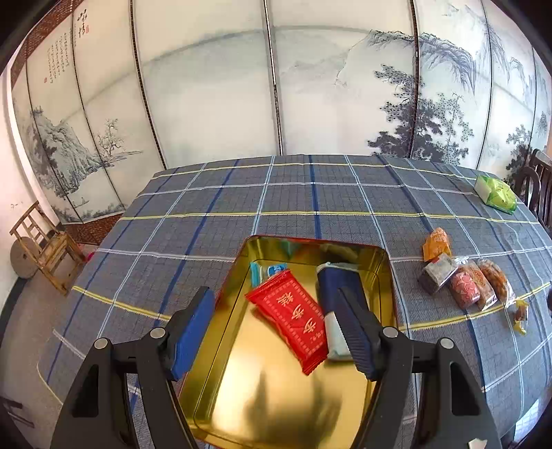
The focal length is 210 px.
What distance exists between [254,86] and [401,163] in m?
0.52

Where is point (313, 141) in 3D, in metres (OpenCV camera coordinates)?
(0.137, -0.332, 0.695)

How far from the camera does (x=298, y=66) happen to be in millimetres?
515

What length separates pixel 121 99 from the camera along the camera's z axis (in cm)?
58.5

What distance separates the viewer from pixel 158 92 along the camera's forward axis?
57.2cm

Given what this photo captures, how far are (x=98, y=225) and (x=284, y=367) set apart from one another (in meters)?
1.60

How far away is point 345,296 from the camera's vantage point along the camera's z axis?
9.5 centimetres

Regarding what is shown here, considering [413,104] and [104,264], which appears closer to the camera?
[104,264]

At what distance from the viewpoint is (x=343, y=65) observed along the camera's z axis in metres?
0.49

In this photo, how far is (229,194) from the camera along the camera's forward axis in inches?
17.79

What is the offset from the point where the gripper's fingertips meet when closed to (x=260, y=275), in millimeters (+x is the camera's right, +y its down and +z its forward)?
(-17, 14, 123)

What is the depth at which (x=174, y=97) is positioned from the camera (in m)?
0.59

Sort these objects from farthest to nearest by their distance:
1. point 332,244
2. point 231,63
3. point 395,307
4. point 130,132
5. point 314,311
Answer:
point 130,132
point 231,63
point 332,244
point 314,311
point 395,307

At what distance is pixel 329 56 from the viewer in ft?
1.56

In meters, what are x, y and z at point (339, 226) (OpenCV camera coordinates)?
(0.109, -0.015, 0.343)

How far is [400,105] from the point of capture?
1.777ft

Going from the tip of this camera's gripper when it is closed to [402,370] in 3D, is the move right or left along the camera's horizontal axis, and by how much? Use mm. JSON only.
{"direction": "right", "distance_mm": 43}

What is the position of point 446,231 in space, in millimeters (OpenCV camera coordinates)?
(324, -8, 304)

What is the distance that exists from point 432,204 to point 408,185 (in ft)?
0.27

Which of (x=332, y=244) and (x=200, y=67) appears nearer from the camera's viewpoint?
(x=332, y=244)

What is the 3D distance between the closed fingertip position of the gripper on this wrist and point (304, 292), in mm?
109

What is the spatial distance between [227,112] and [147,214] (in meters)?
0.45

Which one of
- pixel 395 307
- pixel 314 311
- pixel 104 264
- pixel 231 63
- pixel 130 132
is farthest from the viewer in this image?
pixel 130 132

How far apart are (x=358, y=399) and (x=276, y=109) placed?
75.8 centimetres

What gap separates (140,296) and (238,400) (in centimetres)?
20.8

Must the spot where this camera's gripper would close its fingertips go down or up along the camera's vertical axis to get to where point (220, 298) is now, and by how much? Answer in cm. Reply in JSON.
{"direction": "down", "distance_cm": 3.1}

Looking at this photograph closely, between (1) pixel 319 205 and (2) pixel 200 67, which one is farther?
(2) pixel 200 67
